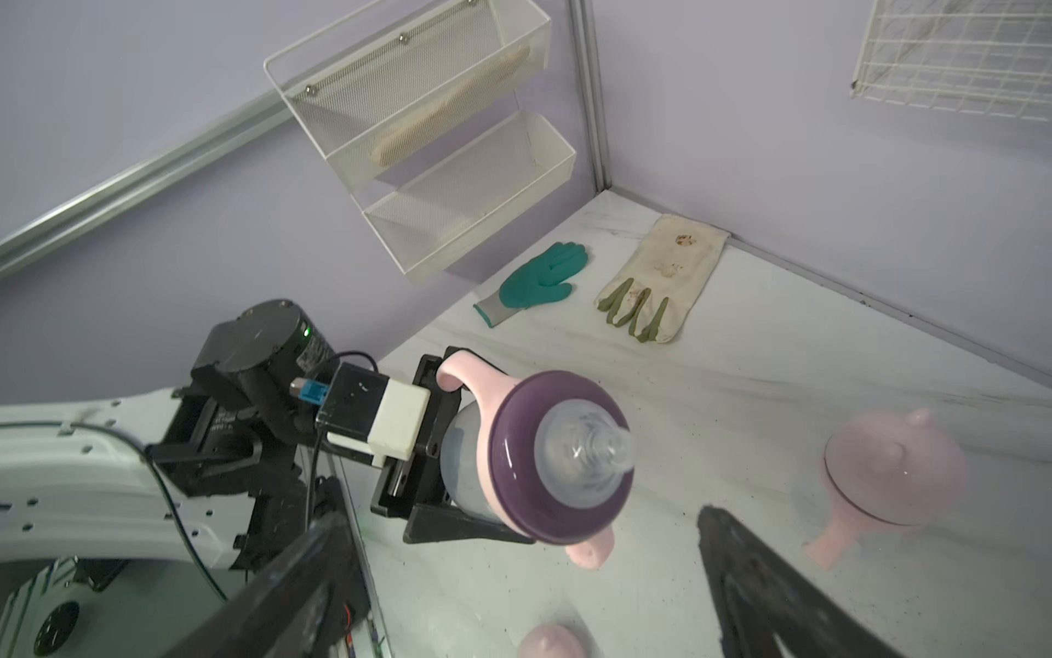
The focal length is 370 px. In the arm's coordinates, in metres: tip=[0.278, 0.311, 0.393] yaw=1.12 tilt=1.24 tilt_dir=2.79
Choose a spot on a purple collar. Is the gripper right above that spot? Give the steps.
Purple collar: pixel (516, 462)
Spot straight below the gripper: (624, 653)
Offset right in the picture ≈ -0.011 m
Offset up in the picture ≈ 0.032 m
Picture right, in the arm's axes = (cos(yaw), sin(yaw)) = (cos(1.12), sin(1.12)) = (0.436, 0.900)
Picture up, in the arm's axes = (-sin(yaw), cos(yaw)) = (-0.900, 0.436)
Move = offset right × picture right + offset up × picture up = -0.011 × (0.436, 0.900) + 0.032 × (-0.900, 0.436) = (-0.034, 0.004) m
Target = tip + move = (0.278, 0.311) + (-0.034, 0.004) = (0.244, 0.315) m
Length of the move = √((-0.034)² + 0.004²) = 0.034 m
Lined up (within 0.02 m)? 0.034 ≥ 0.02, so no
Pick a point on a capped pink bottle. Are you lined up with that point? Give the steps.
Capped pink bottle: pixel (893, 476)
Spot straight below the gripper: (624, 653)
Offset right in the picture ≈ 0.196 m
Offset up in the picture ≈ 0.068 m
Picture right, in the arm's axes = (cos(yaw), sin(yaw)) = (cos(1.12), sin(1.12)) = (0.436, 0.900)
Picture up, in the arm's axes = (-sin(yaw), cos(yaw)) = (-0.900, 0.436)
Move = offset right × picture right + offset up × picture up = 0.196 × (0.436, 0.900) + 0.068 × (-0.900, 0.436) = (0.024, 0.206) m
Target = tip + move = (0.278, 0.311) + (0.024, 0.206) = (0.302, 0.517) m
Length of the move = √(0.024² + 0.206²) = 0.207 m
Lined up (within 0.02 m)? 0.207 ≥ 0.02, so no
